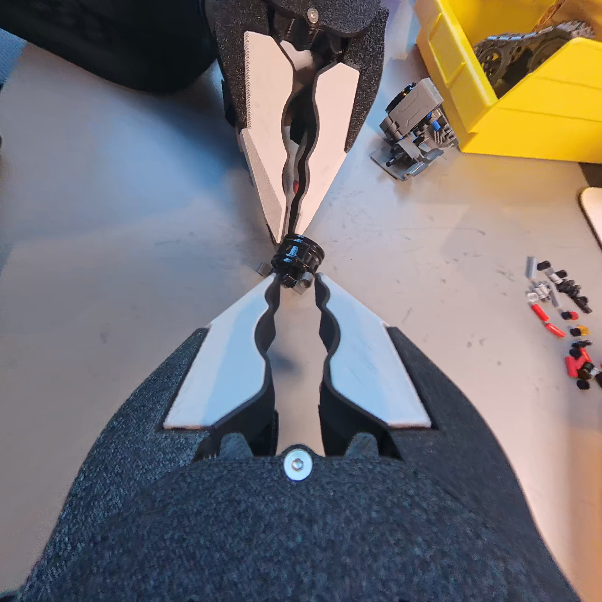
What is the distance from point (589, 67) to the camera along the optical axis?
0.195 metres

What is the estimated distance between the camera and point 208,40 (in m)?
0.230

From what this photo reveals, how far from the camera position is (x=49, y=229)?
164 mm

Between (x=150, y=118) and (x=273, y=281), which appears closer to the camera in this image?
(x=273, y=281)

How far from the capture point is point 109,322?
153 millimetres

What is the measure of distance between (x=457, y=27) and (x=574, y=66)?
0.125 m

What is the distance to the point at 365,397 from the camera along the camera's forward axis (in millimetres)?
69

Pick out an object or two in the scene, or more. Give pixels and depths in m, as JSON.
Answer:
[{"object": "black wheel", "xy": [298, 257], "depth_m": 0.153}, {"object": "grey brick assembly", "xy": [414, 127], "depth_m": 0.241}, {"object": "yellow bin", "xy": [521, 107], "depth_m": 0.225}, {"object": "grey pin", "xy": [304, 283], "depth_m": 0.159}]

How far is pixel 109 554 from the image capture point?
0.040 metres

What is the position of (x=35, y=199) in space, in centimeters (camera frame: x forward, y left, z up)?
(16.9, 17.7, 6.8)

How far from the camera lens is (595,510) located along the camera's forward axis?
17.5 centimetres

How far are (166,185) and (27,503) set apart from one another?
0.200 meters

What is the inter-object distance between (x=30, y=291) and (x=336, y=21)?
22.5cm

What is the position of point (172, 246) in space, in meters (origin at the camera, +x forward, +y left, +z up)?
(0.177, 0.090, 0.038)

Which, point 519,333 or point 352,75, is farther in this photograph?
point 519,333

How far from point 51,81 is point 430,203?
33.5 cm

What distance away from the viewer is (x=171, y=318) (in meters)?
0.161

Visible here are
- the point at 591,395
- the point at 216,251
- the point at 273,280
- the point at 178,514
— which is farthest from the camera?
the point at 591,395
